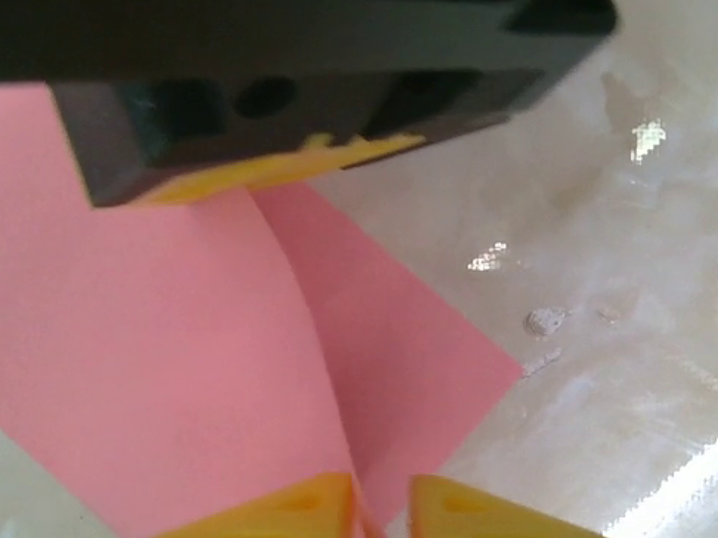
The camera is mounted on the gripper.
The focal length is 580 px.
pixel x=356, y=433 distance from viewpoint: 14.1 cm
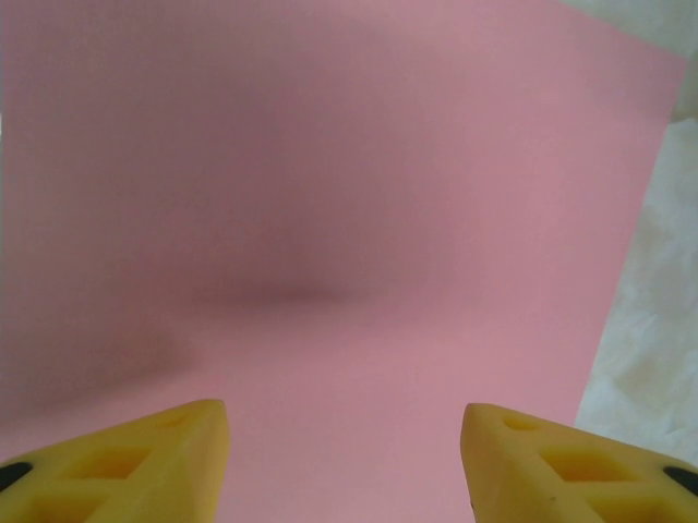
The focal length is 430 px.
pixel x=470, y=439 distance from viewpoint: 8.8 cm
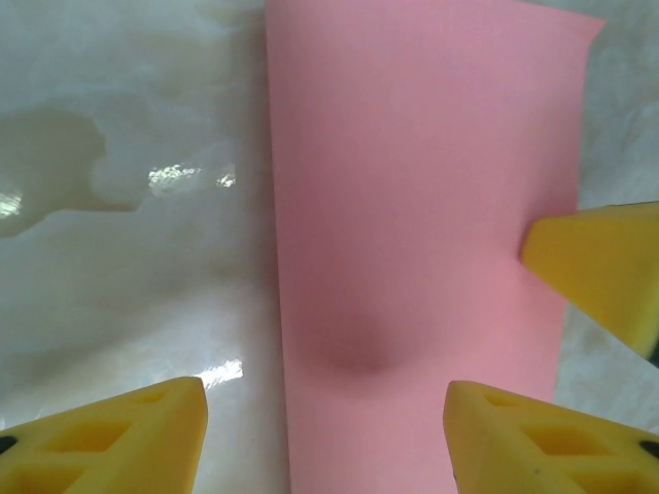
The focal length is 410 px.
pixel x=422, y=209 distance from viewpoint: 14.8 cm
